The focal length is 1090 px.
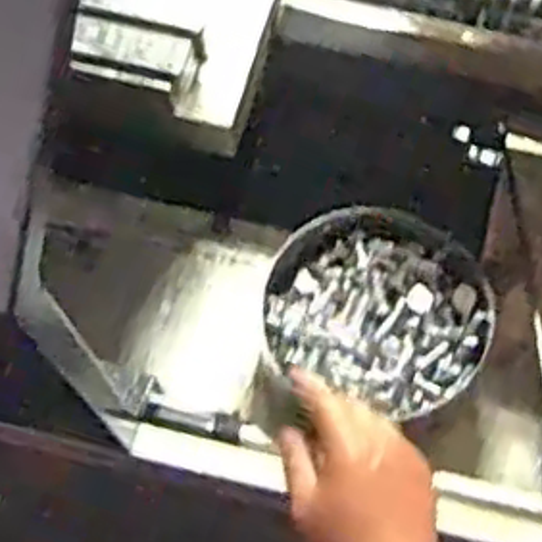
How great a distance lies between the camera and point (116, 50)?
80.1 centimetres

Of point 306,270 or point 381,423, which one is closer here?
point 381,423

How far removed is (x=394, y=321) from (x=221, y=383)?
6.74 inches

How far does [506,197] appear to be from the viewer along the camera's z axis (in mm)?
1053

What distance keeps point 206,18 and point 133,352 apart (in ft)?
1.070

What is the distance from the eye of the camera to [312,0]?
38.56 inches

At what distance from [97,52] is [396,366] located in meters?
0.370

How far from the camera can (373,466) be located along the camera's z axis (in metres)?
0.706

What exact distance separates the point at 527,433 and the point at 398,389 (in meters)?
0.134

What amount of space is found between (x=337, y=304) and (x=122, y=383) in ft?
0.714

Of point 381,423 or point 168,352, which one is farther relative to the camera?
point 168,352

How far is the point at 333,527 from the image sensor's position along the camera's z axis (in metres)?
0.686

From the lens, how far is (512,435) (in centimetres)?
97.5

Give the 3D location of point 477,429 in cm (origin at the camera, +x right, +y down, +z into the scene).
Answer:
(18.8, 14.4, 98.7)

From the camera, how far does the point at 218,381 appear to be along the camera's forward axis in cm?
101.2

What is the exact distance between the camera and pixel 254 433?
0.931 metres

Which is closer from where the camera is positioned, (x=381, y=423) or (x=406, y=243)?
(x=381, y=423)

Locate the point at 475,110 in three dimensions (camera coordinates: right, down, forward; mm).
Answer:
(204, -160, 1064)

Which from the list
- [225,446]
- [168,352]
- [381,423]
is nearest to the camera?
[381,423]

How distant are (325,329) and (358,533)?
29.6 centimetres

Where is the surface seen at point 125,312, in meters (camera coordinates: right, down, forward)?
(-0.131, 0.037, 1.015)

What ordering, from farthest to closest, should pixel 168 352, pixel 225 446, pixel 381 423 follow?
1. pixel 168 352
2. pixel 225 446
3. pixel 381 423

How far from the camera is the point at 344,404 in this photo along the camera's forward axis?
73.3 cm
